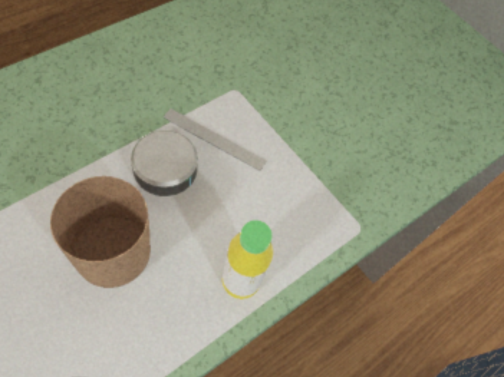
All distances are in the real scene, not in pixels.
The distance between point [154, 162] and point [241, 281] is 196 mm.
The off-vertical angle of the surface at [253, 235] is 90°.
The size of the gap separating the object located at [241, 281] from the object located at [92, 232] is 87 mm.
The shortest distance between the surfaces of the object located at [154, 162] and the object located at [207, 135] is 26 mm.
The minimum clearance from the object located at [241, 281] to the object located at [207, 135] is 133 mm.
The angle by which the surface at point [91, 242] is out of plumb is 90°.
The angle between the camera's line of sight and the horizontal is 60°.
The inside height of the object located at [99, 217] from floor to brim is 94 mm.
